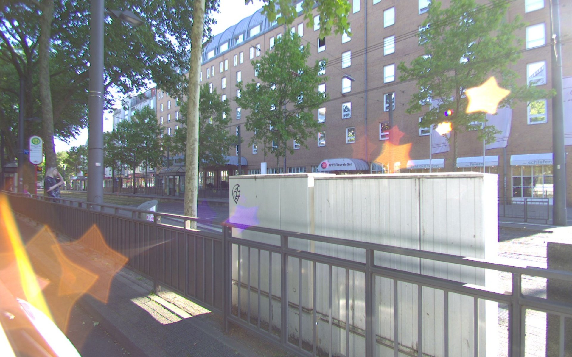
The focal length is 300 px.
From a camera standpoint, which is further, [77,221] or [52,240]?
[52,240]

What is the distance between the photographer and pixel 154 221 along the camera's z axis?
5.64 m

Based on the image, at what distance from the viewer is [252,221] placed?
13.1 m

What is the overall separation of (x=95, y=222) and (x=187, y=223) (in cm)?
550

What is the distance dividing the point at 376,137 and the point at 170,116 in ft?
150

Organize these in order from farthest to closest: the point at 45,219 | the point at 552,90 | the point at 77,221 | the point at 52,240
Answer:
the point at 552,90
the point at 45,219
the point at 52,240
the point at 77,221

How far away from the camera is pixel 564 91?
37.7 feet

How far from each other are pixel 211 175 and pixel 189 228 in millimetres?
42367

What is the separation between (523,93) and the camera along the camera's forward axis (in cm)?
1193

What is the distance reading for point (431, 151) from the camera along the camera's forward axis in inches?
876

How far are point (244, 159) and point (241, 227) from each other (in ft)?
111

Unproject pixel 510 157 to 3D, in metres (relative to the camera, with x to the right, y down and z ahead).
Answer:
(17.51, -1.51, 22.73)

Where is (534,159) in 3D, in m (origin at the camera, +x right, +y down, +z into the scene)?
(18.34, -1.24, 21.55)

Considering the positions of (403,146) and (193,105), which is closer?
(193,105)

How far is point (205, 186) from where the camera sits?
48.6 metres

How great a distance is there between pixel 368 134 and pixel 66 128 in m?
37.8

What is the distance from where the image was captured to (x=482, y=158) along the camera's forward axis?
23.8 meters

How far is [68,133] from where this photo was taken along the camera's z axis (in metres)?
38.0

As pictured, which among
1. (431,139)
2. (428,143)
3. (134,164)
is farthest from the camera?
(134,164)

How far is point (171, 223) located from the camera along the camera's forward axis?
10.4 meters

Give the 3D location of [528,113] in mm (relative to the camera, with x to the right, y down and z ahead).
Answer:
(18497, -4633, 22249)

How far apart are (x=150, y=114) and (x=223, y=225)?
3517cm

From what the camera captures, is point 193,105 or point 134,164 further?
point 134,164
